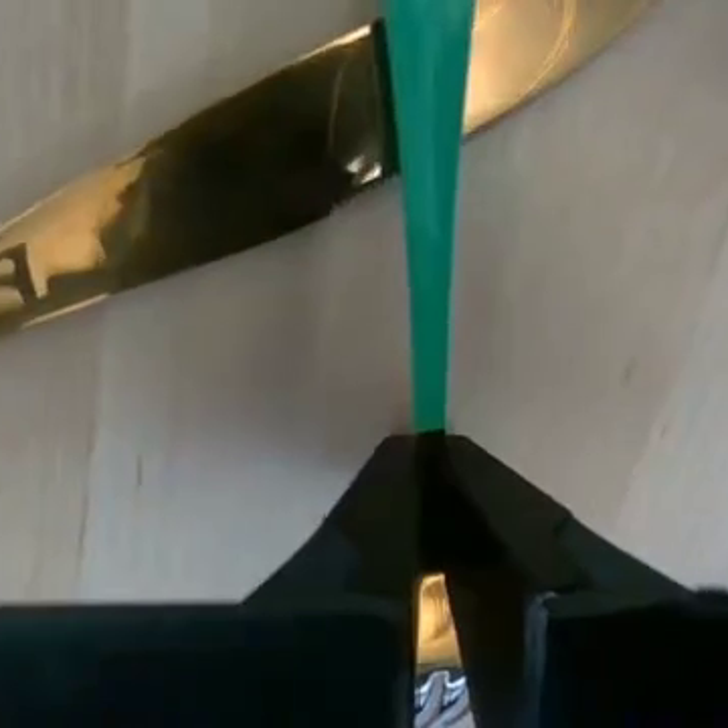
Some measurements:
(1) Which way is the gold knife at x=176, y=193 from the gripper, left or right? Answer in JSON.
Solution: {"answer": "left"}
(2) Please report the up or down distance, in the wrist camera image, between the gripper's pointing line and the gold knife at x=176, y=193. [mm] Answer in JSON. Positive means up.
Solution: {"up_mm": 47}
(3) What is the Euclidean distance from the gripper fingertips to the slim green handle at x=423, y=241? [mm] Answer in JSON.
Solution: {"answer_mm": 39}
